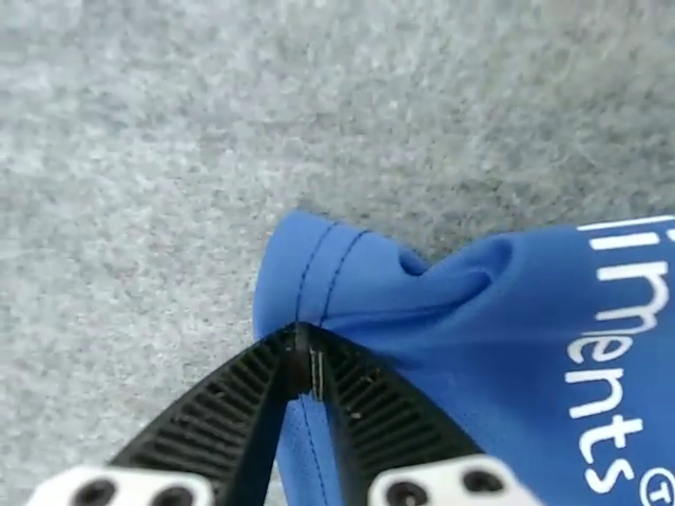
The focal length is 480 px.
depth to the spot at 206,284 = 17.4 centimetres.
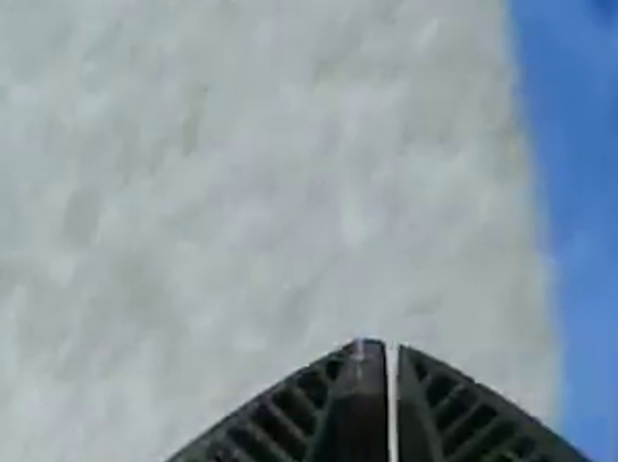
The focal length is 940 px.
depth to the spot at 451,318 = 22.8 centimetres.
